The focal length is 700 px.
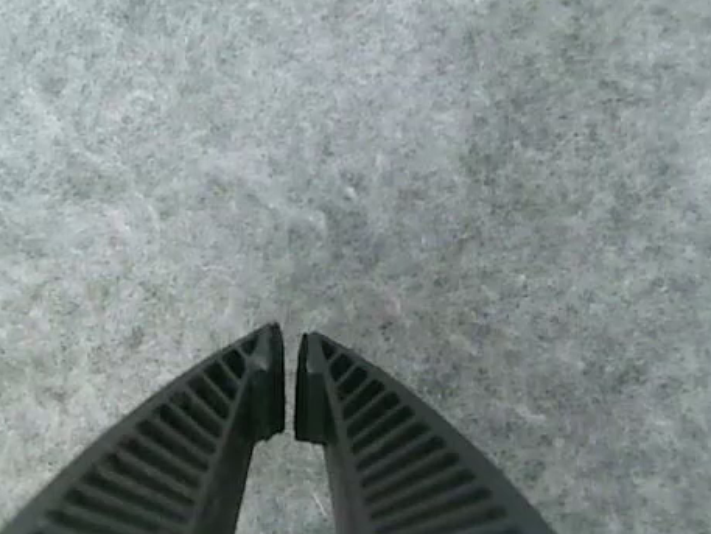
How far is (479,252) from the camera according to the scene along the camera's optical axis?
0.506 ft

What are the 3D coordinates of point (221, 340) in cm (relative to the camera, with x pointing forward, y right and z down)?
(16.0, -3.0, 1.7)

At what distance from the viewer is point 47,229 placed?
0.170 metres

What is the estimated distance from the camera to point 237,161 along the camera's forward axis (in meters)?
0.166

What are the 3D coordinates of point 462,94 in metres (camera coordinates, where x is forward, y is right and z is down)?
(0.160, 0.024, -0.039)

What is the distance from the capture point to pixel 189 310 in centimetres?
16.2

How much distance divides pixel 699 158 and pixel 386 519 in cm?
10.6

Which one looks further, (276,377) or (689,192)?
(689,192)

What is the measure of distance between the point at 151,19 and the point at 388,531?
0.141 meters

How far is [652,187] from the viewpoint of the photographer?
15.1 cm

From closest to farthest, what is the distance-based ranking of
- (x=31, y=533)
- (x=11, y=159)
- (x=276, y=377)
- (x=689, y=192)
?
(x=31, y=533) → (x=276, y=377) → (x=689, y=192) → (x=11, y=159)

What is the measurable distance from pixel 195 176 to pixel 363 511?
0.330ft

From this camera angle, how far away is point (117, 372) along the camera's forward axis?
0.533ft

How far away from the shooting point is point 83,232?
169 millimetres

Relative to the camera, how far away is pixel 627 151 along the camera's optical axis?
15.3 cm

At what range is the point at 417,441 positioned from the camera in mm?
101

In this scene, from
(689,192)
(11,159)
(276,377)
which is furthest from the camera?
(11,159)

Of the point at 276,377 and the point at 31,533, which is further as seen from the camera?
the point at 276,377

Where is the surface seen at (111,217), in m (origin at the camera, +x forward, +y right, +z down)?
(0.168, -0.059, -0.012)

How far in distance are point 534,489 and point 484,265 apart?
46mm

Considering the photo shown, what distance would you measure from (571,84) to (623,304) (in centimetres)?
4.9

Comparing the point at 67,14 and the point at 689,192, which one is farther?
the point at 67,14
